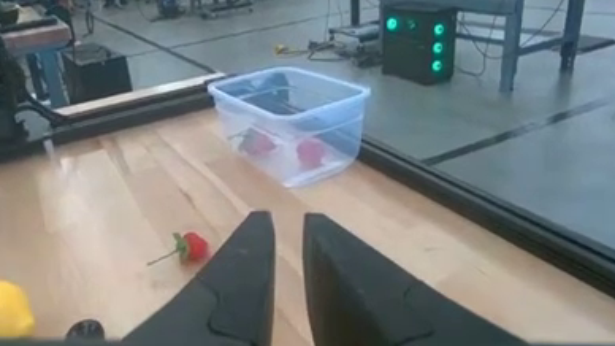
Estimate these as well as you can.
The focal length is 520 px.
<question>Tell me if the gripper is on the right or left side of the small red strawberry @ 190,243 as shown in the photo.</question>
<answer>right</answer>
<question>Would the fingertips go beyond being level with the small red strawberry @ 190,243 if the gripper moved 80 centimetres the way it points?</question>
<answer>yes</answer>
